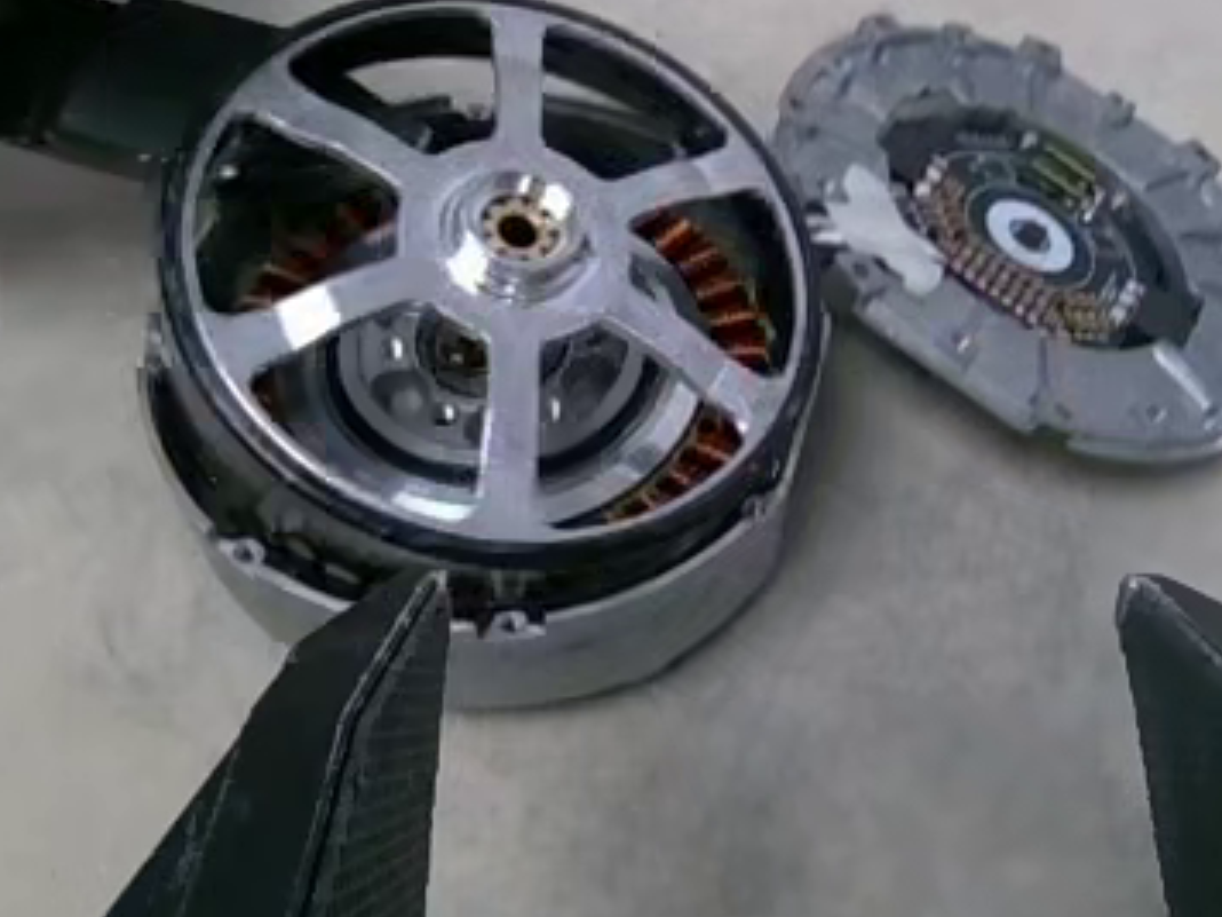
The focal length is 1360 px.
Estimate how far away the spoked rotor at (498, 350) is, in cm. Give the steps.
Actual size ≈ 8.0 cm
Endpoints: (159, 266), (808, 428)
Size in pixels = √((808 - 159)² + (428 - 266)²) = 669 px
Depth = focal length · actual size / size in pixels = 1360 · 8.0 / 669 = 16.3 cm
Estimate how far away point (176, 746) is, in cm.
17.1
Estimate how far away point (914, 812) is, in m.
0.173
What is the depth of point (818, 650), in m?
0.185
